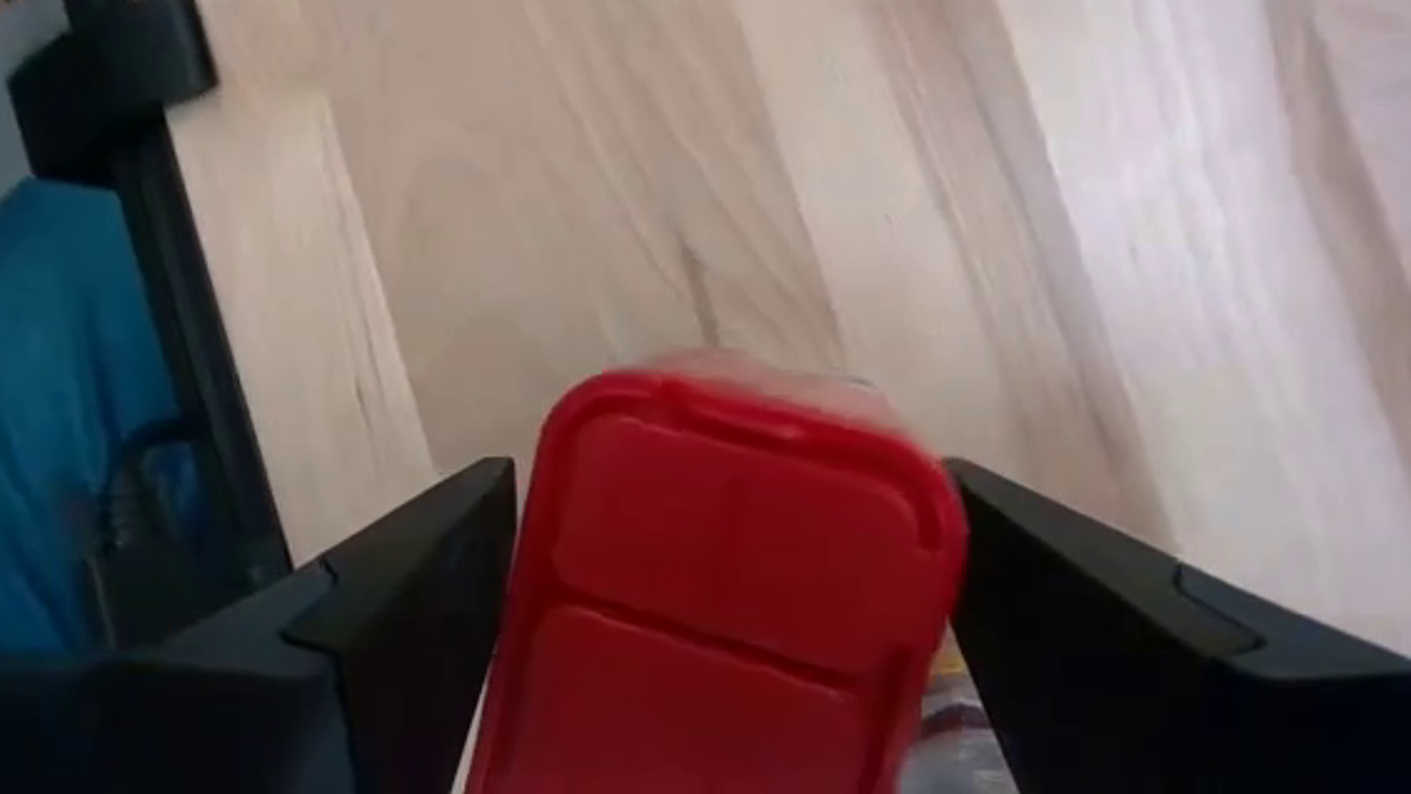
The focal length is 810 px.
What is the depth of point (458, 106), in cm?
18.0
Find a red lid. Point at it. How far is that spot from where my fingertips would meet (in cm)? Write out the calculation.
Where the fingertips would meet: at (721, 483), depth: about 10.9 cm
Red lid: at (715, 583), depth: about 8.8 cm
Forward = object depth - fingertip depth = 8.8 - 10.9 = -2.1 cm
Right of the fingertips: about -0.3 cm
Down from the fingertips: about 0.7 cm
Distance = sqrt(forward^2 + right^2 + down^2) = sqrt((-2.1)^2 + (-0.3)^2 + 0.7^2) = 2.2 cm
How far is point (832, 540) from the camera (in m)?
0.085
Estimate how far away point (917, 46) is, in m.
0.156
